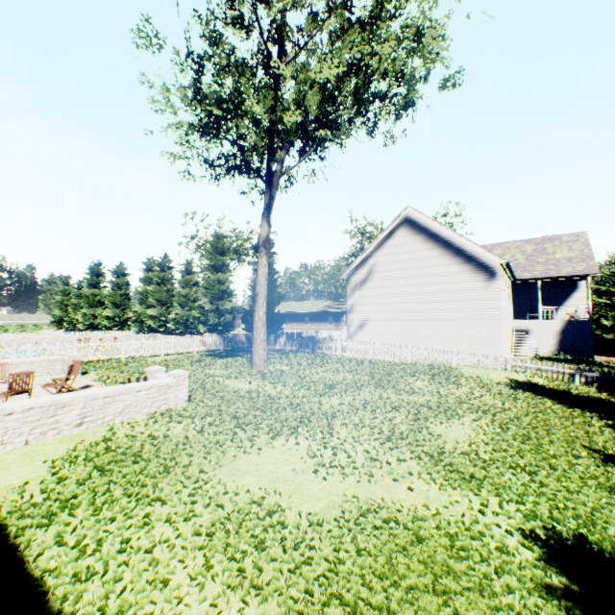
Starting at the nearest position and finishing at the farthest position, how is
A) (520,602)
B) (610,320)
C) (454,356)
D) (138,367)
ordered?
(520,602) < (138,367) < (454,356) < (610,320)

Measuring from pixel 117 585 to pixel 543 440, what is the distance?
29.2 feet

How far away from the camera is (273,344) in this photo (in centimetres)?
2738

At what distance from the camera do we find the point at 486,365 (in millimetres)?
16500

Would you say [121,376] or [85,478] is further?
[121,376]

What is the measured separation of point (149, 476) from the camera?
503 cm

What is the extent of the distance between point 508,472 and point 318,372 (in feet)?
31.2

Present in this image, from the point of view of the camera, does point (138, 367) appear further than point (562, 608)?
Yes

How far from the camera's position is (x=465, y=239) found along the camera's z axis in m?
18.6

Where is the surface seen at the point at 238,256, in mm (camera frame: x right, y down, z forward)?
(-14118, -10564, 63188)

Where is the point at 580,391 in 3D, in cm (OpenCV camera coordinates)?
(1175, 361, 1322)

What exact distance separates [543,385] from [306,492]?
45.1ft

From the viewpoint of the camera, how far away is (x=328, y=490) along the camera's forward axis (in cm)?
502

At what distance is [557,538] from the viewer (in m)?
4.22

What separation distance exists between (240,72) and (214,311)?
27448 millimetres

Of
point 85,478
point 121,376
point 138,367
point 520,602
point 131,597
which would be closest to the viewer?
point 131,597

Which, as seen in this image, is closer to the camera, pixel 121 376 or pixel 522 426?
pixel 522 426

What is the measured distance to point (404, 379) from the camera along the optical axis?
13492mm

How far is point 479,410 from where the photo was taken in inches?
374

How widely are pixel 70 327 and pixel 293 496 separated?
69215mm

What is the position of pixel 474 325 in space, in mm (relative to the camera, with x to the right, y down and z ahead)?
(10149, 1082, 18719)

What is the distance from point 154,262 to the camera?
1654 inches

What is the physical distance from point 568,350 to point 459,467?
2469 cm
